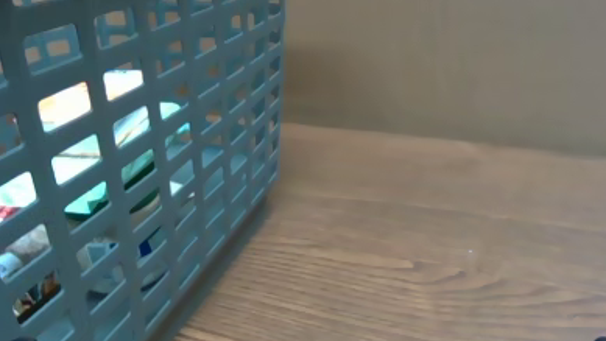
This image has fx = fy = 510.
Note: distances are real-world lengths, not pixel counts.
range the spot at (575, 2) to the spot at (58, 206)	523 mm.
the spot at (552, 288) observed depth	367 mm.
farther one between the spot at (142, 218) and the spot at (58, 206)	The spot at (142, 218).
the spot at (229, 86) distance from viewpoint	336 mm.
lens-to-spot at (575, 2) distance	516 mm.
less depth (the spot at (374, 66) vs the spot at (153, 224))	The spot at (153, 224).
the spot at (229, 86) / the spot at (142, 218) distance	106 mm.
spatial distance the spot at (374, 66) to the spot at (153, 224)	420 mm.
